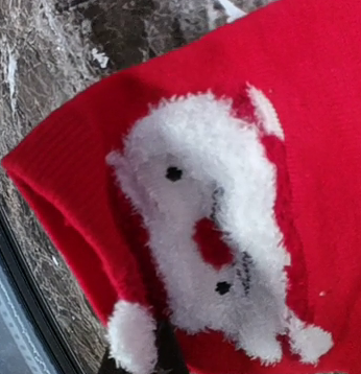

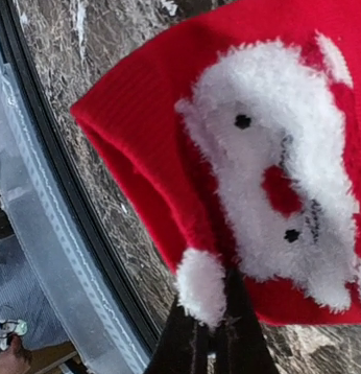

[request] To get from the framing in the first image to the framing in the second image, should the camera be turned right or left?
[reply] left
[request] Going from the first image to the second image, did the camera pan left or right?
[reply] left
